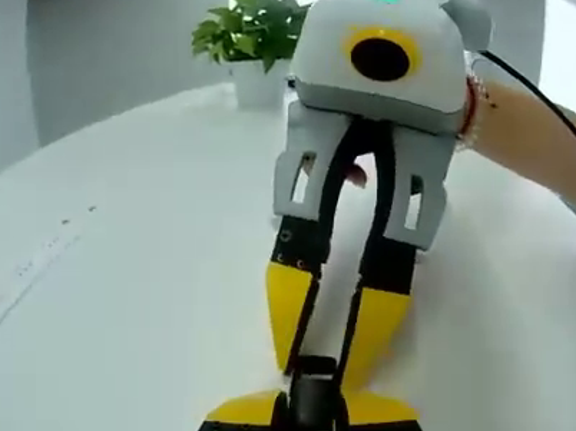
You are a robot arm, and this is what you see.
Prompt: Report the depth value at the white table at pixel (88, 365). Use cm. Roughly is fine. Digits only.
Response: 12

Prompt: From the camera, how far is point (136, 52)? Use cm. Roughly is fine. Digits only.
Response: 145

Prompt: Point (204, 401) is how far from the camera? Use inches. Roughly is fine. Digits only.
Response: 4

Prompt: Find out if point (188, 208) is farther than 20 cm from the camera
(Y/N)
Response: Y

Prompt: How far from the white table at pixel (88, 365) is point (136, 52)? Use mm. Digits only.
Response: 1870

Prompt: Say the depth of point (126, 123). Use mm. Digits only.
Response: 700

